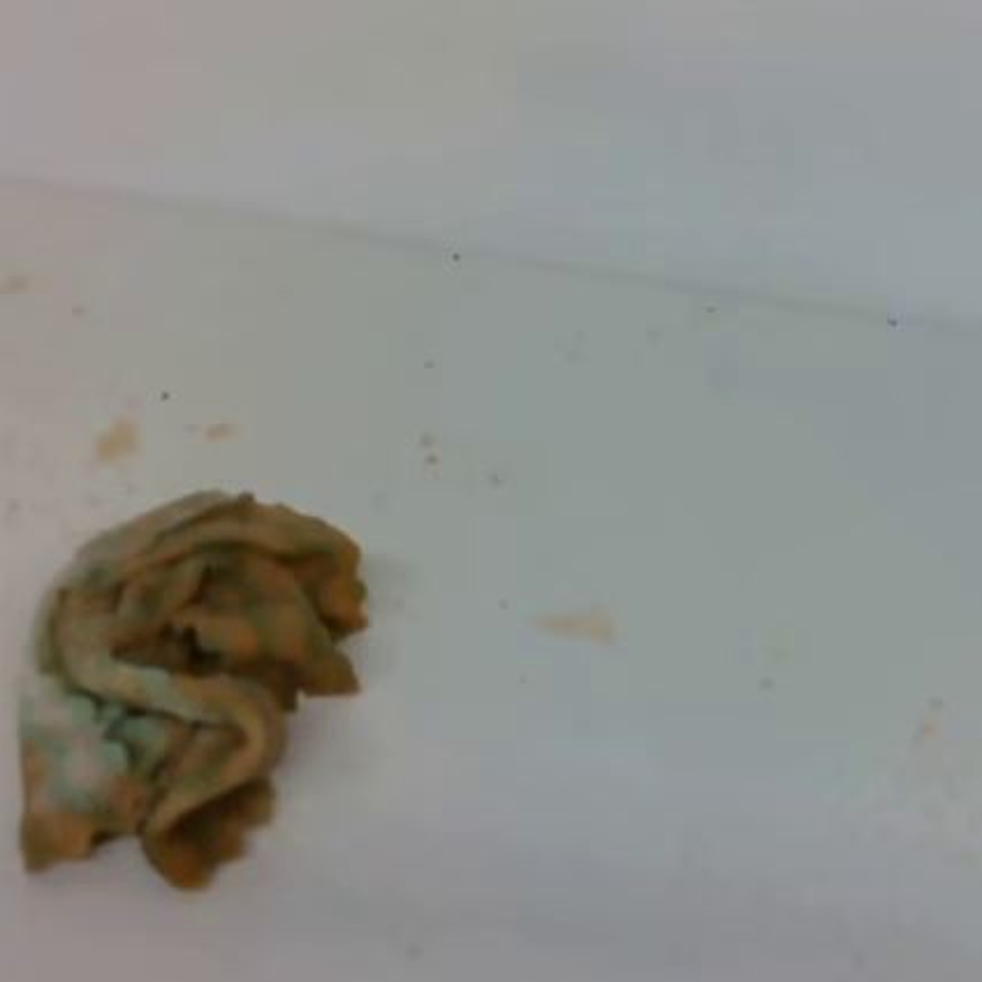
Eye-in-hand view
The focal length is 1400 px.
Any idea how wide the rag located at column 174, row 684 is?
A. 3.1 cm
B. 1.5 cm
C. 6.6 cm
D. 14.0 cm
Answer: C
